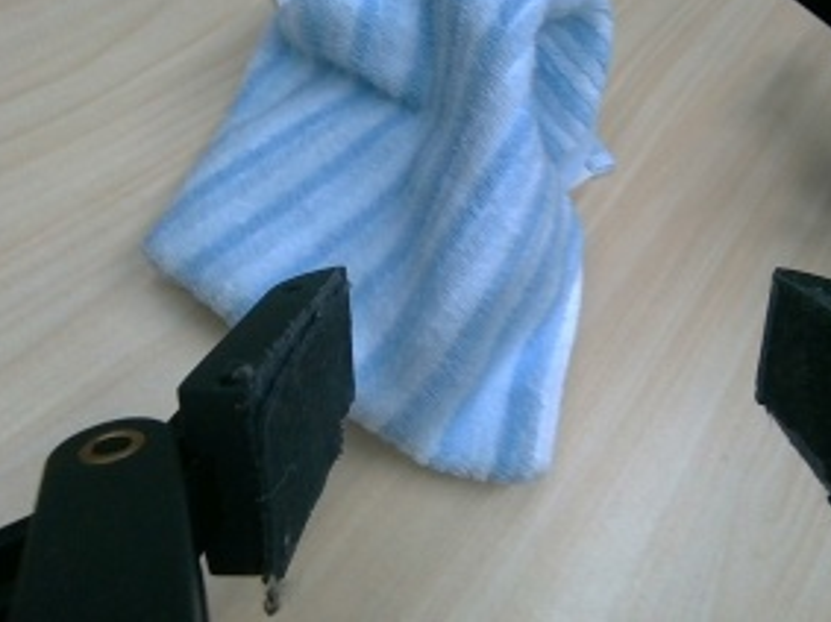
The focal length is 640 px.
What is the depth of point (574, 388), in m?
0.23
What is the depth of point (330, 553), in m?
0.18
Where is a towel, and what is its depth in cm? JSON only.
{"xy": [421, 165], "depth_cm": 19.5}
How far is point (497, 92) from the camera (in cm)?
17.1
